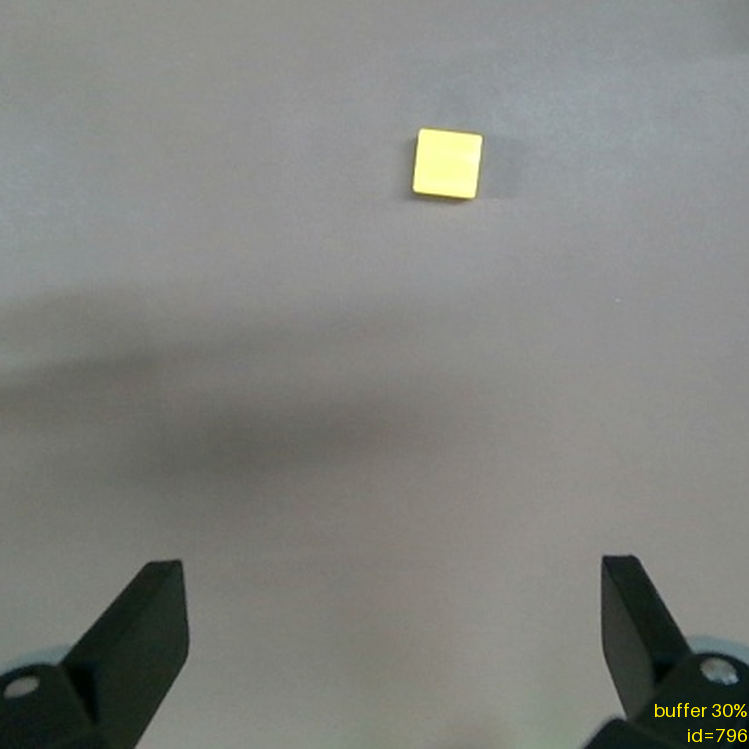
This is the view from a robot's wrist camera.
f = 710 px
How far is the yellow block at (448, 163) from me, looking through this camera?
about 56.2 centimetres

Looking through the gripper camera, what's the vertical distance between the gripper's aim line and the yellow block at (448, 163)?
up: 13.2 centimetres

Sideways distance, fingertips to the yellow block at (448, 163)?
right: 2.1 centimetres

